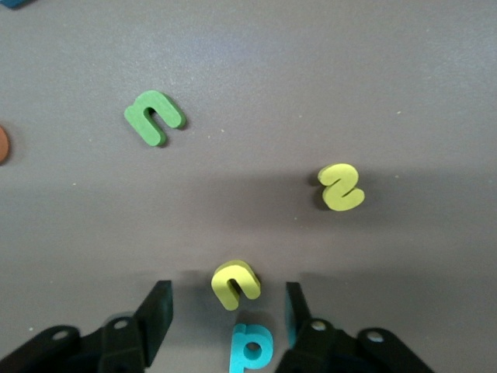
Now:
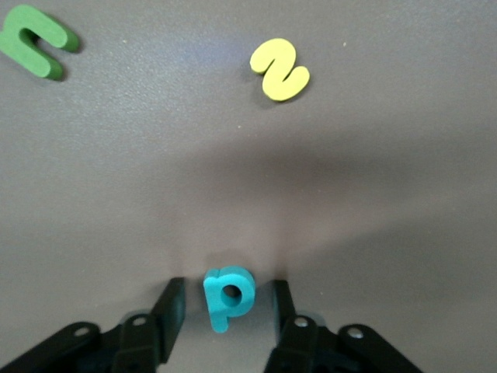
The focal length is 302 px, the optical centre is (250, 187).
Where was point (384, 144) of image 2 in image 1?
[407, 260]
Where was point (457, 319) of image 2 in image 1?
out of view
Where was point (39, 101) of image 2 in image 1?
[140, 158]
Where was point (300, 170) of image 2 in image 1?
[334, 263]
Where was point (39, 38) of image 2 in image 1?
[156, 114]
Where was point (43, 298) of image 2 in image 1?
[94, 311]
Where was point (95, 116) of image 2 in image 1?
[181, 181]
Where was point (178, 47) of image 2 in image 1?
[263, 146]
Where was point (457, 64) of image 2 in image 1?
[481, 213]
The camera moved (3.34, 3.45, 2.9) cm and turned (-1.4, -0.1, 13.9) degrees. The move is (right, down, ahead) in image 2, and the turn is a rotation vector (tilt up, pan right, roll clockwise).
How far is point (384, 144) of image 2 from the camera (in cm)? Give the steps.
Match in image 1: (407, 260)
Lens distortion: small
With the camera's turn undone = (407, 260) rotated by (1.4, 0.1, -13.9) degrees = (419, 213)
Parallax in y = 213 - 144 = 69 px
Pixels from centre = 213 - 187 = 26 px
Depth = (focal length * move down - pixels from centre * move ahead) / parallax = (302 * 3.45 - 26 * 2.9) / 69 = (1041.9 - 75.4) / 69 = 966.5 / 69 = 14.0 cm
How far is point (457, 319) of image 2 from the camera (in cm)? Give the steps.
Match in image 1: out of view, so can't triangulate
Depth ~ 15.7 cm
